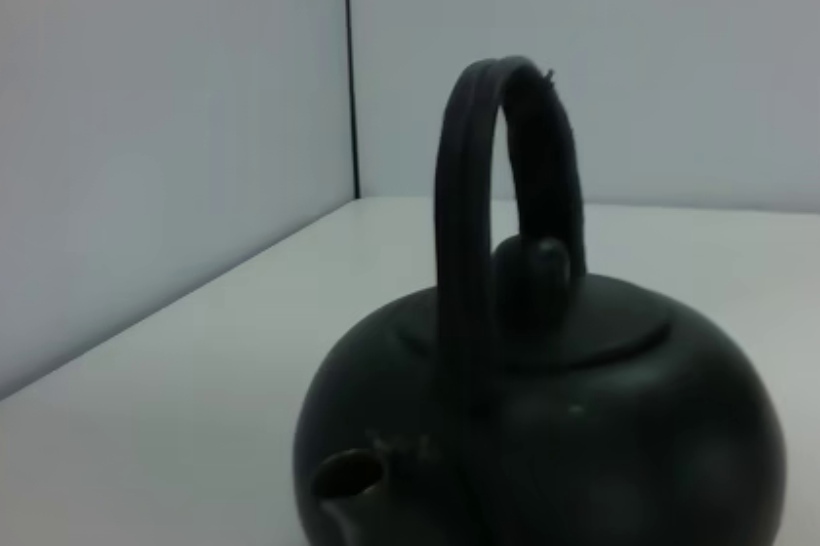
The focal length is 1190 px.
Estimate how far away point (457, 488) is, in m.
0.280
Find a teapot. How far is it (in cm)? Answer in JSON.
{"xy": [541, 459], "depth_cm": 28.0}
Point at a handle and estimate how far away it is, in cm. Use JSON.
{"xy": [510, 84], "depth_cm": 31.9}
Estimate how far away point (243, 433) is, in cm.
47.9
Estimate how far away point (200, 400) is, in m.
0.516
